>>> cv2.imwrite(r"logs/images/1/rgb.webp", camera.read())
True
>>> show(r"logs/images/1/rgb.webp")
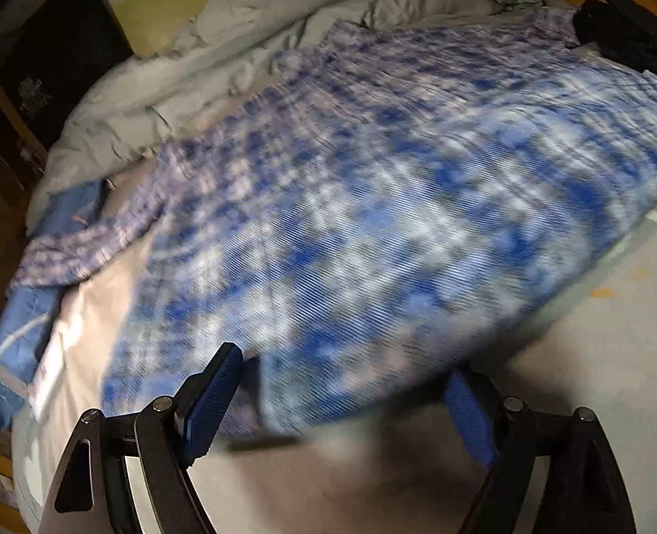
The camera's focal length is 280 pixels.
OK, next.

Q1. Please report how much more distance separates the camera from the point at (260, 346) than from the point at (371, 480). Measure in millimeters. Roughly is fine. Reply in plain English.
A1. The point at (260, 346) is farther from the camera than the point at (371, 480) by 45 mm.

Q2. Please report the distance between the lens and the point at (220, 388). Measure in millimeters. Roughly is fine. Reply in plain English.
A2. The camera's distance to the point at (220, 388) comes out to 94 mm.

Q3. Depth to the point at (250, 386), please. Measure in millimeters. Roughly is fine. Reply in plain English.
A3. The point at (250, 386) lies at roughly 121 mm from the camera.

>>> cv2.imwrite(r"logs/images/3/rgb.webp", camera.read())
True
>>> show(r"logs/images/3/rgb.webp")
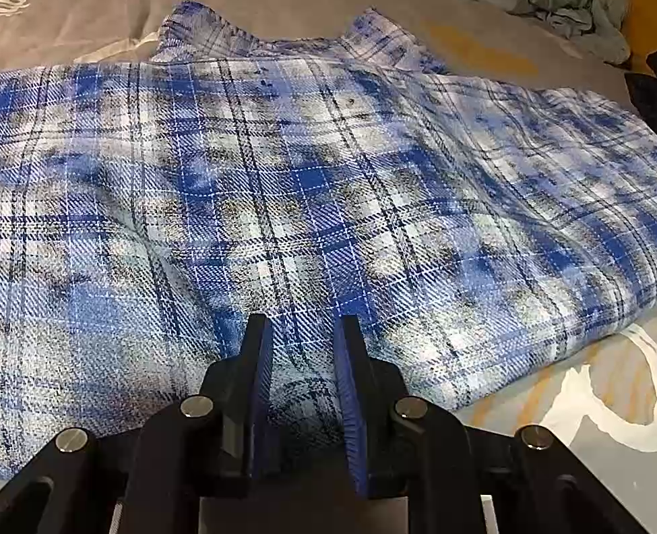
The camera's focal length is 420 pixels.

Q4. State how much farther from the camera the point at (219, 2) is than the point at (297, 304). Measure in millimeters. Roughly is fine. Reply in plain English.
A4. In this image, the point at (219, 2) is behind the point at (297, 304) by roughly 210 mm.

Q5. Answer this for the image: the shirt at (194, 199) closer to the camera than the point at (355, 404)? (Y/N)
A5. N.

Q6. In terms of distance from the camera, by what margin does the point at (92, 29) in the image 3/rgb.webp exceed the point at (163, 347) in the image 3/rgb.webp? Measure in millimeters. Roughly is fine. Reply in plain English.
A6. The depth of the point at (92, 29) in the image 3/rgb.webp minus the depth of the point at (163, 347) in the image 3/rgb.webp comes out to 161 mm.

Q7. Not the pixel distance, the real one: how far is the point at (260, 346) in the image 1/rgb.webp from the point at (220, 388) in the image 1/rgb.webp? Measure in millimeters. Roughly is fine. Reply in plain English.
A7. Taking depth into account, the point at (260, 346) in the image 1/rgb.webp and the point at (220, 388) in the image 1/rgb.webp are 41 mm apart.

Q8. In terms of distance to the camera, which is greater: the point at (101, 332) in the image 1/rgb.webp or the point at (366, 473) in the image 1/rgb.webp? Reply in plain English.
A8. Of the pair the point at (101, 332) in the image 1/rgb.webp and the point at (366, 473) in the image 1/rgb.webp, the one farther out is the point at (101, 332) in the image 1/rgb.webp.

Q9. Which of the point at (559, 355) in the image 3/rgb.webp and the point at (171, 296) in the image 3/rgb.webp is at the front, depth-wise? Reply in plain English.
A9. Looking at the point at (559, 355) in the image 3/rgb.webp and the point at (171, 296) in the image 3/rgb.webp, what sits nearer the lens is the point at (171, 296) in the image 3/rgb.webp.

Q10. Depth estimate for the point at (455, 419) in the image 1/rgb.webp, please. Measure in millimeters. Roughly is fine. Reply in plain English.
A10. The picture puts the point at (455, 419) in the image 1/rgb.webp at a depth of 83 mm.

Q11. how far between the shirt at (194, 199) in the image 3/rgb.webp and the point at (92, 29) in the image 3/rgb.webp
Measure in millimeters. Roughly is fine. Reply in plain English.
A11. The actual distance between the shirt at (194, 199) in the image 3/rgb.webp and the point at (92, 29) in the image 3/rgb.webp is close to 256 mm.

